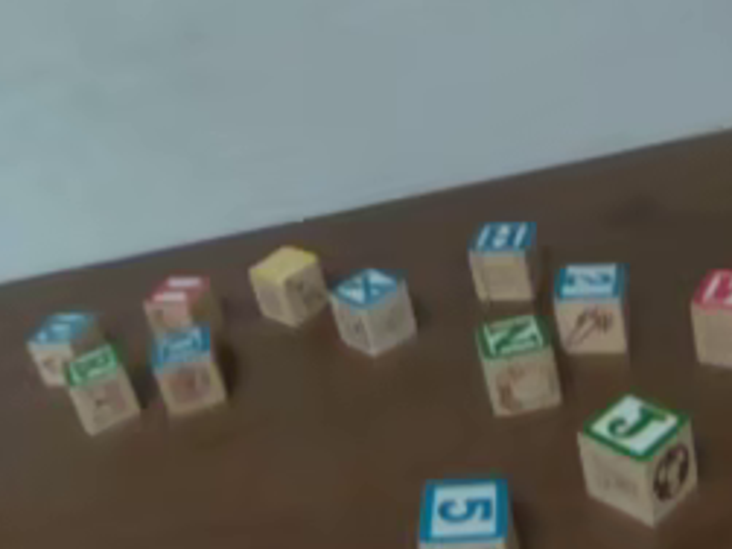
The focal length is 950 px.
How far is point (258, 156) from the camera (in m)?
0.639
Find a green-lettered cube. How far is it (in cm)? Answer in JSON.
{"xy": [637, 436], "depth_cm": 34.3}
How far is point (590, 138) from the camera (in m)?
0.622
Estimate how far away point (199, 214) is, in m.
0.658
